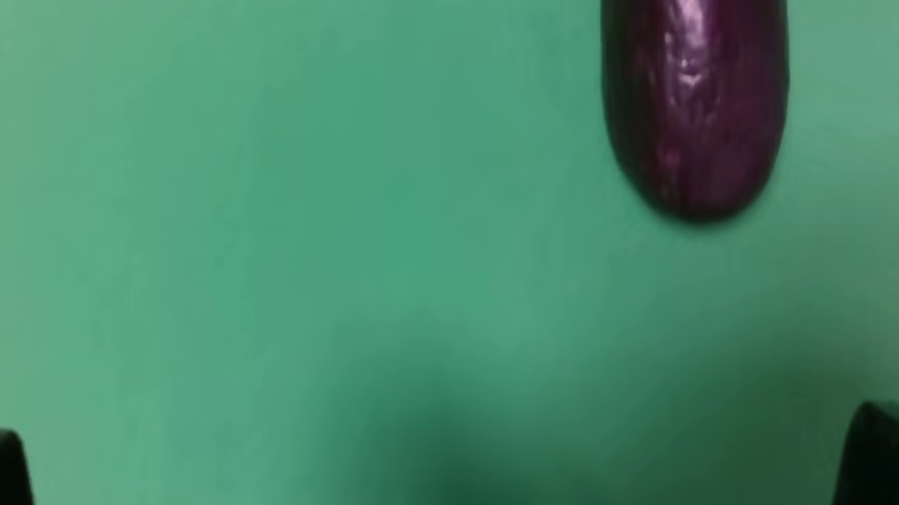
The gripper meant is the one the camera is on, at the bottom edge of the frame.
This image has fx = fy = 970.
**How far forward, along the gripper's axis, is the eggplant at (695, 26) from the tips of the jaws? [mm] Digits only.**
143

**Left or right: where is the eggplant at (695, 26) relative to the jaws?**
right

